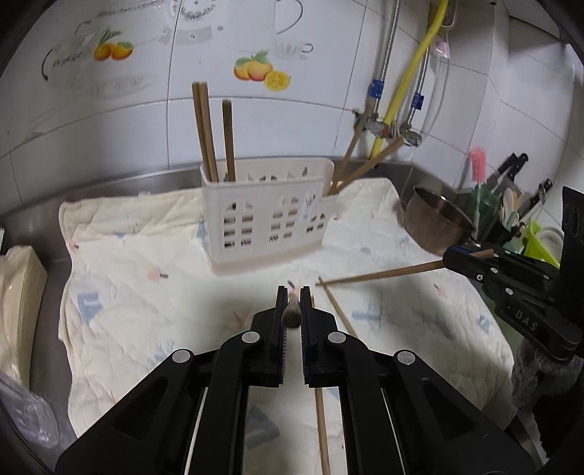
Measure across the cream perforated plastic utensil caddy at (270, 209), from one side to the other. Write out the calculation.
True size ≈ 15.4 cm
Edge pixels: (267, 158), (274, 263)
Apparent size = √((274 - 267)² + (263 - 158)²) = 105 px
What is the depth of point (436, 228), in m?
0.402
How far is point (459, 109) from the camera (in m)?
0.411
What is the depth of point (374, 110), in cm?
39.5
